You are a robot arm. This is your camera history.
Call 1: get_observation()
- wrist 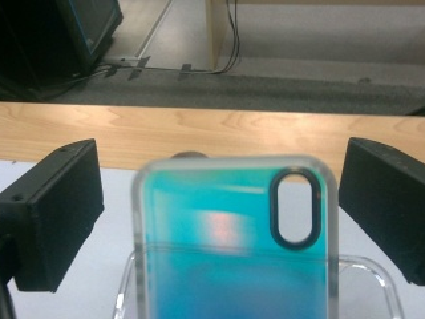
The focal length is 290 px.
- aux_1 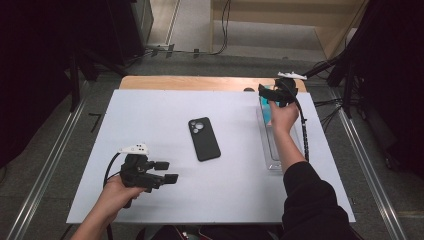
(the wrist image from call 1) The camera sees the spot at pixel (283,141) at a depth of 28 cm.
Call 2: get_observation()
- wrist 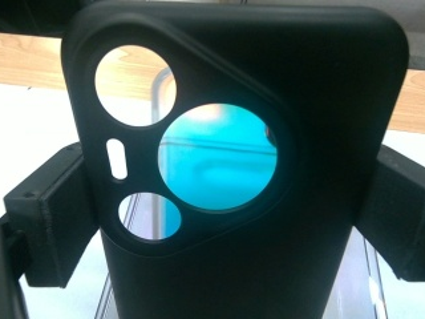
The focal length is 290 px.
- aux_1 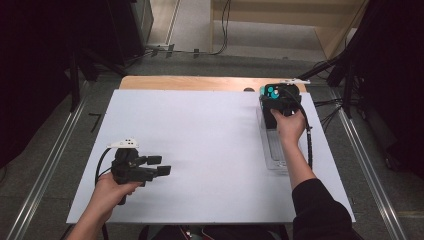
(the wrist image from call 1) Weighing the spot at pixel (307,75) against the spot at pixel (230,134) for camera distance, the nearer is the spot at pixel (230,134).
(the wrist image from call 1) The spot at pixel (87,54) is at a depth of 141 cm.
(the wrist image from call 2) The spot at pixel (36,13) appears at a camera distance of 119 cm.
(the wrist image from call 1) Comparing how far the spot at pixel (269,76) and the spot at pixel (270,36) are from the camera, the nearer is the spot at pixel (269,76).
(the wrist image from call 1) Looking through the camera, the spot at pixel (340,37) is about 174 cm away.
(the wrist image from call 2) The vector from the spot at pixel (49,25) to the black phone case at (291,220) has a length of 153 cm.
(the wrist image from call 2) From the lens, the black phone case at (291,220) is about 9 cm away.
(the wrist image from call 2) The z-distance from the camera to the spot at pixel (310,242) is 9 cm.
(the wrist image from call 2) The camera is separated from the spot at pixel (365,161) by 8 cm.
